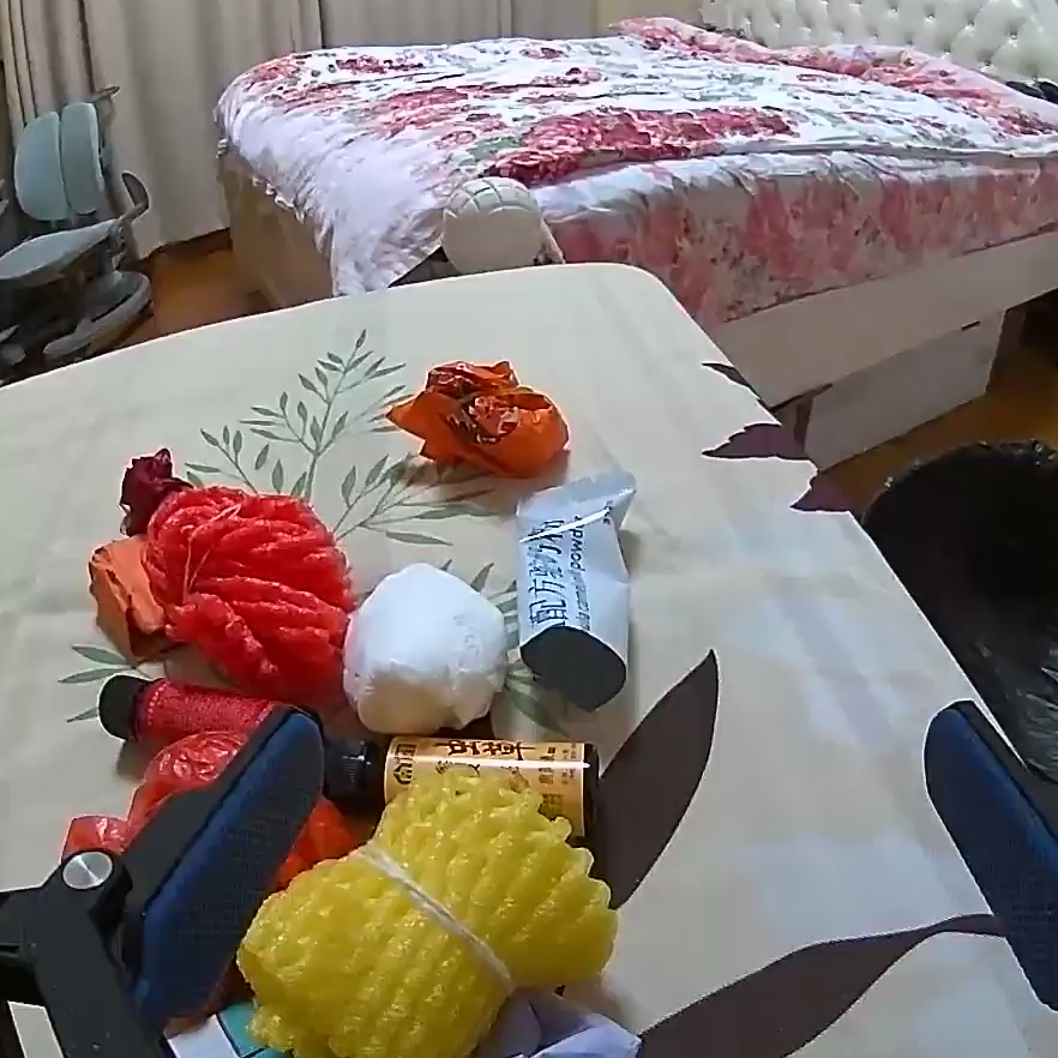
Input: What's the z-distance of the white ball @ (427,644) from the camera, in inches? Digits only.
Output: 6.7
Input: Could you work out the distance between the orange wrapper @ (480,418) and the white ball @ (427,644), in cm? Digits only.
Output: 11.2
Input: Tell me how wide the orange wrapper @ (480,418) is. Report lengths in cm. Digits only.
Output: 5.5
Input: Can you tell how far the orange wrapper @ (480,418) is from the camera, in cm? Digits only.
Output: 26.2
